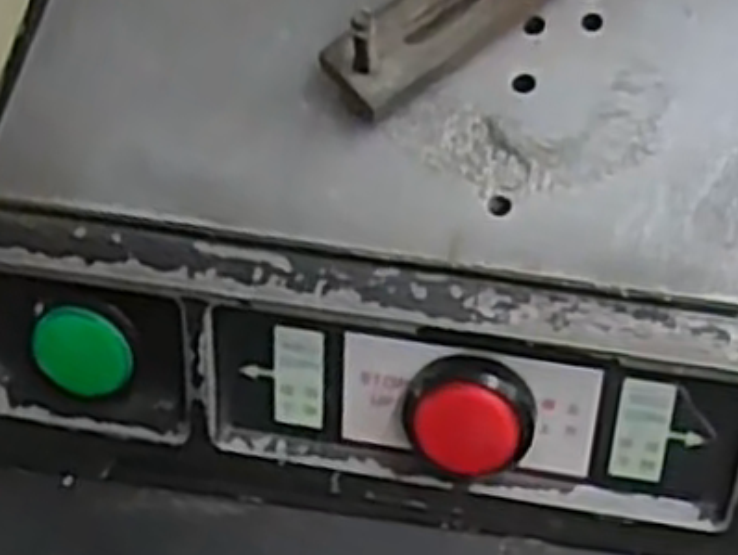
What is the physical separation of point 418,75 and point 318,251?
67 mm

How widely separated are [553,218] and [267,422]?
126 mm

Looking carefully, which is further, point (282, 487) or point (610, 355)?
point (282, 487)

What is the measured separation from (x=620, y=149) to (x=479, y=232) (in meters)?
0.056

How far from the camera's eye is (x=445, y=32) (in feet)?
1.440

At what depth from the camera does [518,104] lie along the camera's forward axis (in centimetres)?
44.7

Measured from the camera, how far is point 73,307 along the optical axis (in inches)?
18.10

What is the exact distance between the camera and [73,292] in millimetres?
458

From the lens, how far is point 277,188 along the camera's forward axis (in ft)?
1.443

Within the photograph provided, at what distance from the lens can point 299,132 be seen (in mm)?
448

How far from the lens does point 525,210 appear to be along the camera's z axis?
16.80 inches

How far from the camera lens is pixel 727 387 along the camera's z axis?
0.415m

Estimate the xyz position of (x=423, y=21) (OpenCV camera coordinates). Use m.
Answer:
(0.019, -0.086, 0.443)

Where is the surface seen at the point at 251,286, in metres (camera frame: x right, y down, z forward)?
(-0.039, 0.003, 0.431)

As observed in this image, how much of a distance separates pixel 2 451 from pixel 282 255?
0.143 metres

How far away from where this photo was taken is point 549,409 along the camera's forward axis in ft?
1.437

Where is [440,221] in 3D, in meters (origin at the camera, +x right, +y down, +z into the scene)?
(0.023, -0.018, 0.428)

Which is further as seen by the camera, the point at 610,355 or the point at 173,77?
the point at 173,77

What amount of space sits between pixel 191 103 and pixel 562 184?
0.427 feet

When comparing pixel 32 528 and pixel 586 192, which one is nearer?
pixel 586 192

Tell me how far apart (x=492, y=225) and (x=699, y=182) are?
0.229 ft
